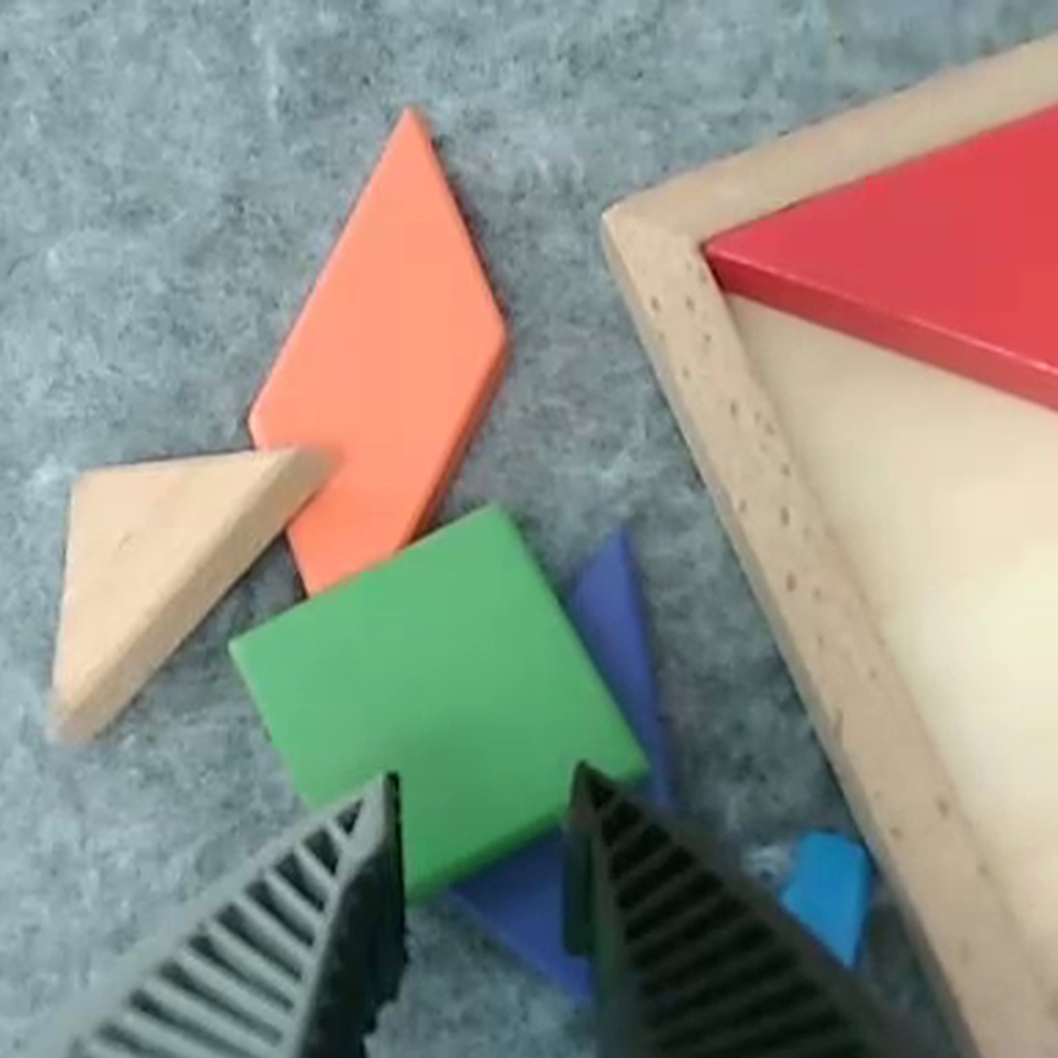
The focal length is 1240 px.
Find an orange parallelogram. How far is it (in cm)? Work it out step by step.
Pixel: (388, 361)
Edges: (298, 318), (484, 414)
Span in the image = √((484 - 298)² + (414 - 318)²) = 209 px
Physical span ≈ 2.7 cm
Distance = focal length × physical span / span in the image = 1240 × 2.7 / 209 = 16.0 cm
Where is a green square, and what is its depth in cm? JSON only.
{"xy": [427, 691], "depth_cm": 13.7}
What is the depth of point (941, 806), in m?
0.140
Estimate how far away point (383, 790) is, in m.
0.122
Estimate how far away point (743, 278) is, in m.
0.159
